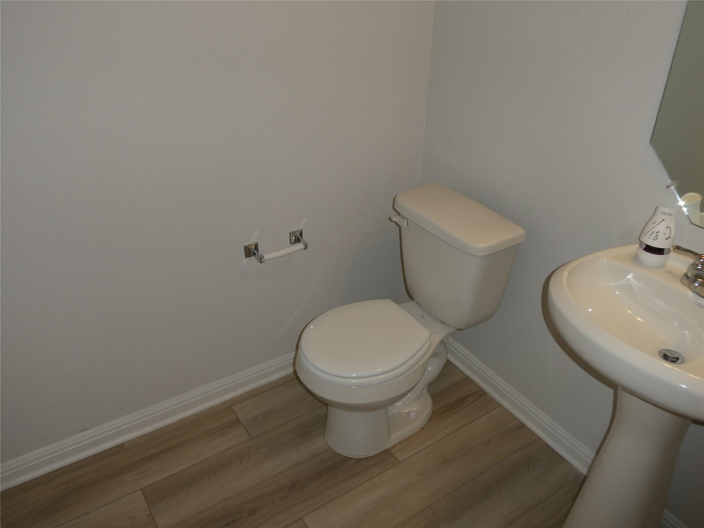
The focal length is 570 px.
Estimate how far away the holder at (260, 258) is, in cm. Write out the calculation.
Endpoints: (244, 257), (304, 239)
Actual span ≈ 21.2 cm
Apparent span = √((304 − 244)² + (257 − 239)²) = 63 px
Depth = focal length × actual span ÷ apparent span = 570 × 21.2 ÷ 63 = 191.8 cm
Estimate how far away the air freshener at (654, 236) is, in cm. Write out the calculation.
Endpoints: (662, 206), (651, 267)
Actual span ≈ 14.6 cm
Apparent span = √((662 − 651)² + (267 − 206)²) = 62 px
Depth = focal length × actual span ÷ apparent span = 570 × 14.6 ÷ 62 = 134.2 cm
